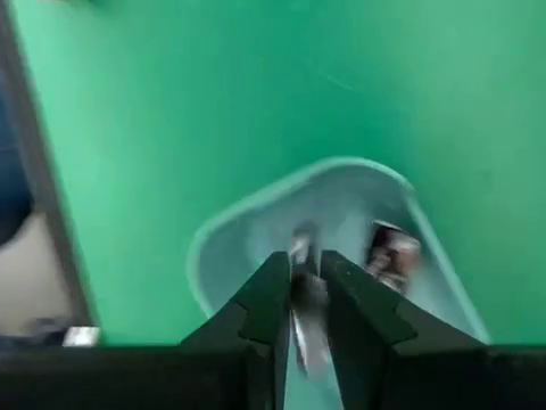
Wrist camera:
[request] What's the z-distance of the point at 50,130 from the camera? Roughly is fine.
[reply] 0.25 m
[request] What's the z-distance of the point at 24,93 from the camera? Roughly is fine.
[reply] 0.24 m
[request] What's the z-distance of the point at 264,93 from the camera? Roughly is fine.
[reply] 0.20 m
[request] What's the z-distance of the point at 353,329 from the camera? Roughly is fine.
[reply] 0.08 m
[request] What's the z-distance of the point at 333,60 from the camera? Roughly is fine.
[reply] 0.19 m
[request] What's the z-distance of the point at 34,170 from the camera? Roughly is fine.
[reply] 0.26 m
